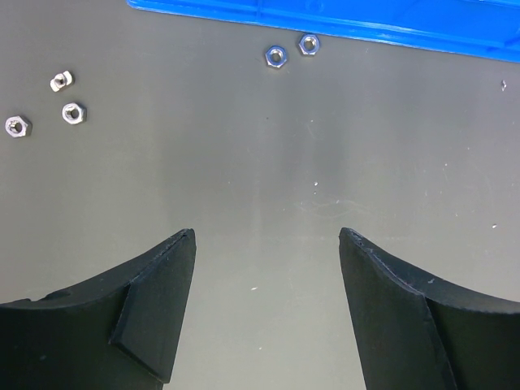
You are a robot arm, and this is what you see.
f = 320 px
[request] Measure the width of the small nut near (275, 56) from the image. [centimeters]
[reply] ~1.4 centimetres
